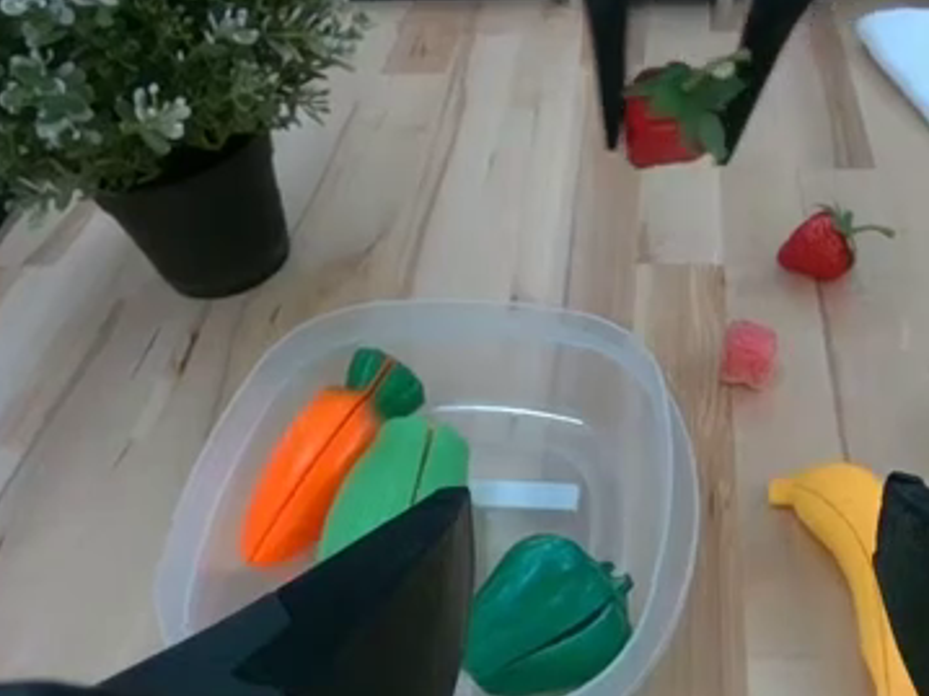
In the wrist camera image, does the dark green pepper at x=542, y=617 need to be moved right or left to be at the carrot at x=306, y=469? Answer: Left.
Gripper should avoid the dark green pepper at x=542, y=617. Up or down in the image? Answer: Up.
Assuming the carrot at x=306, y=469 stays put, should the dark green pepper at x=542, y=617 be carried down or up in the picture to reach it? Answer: Up.
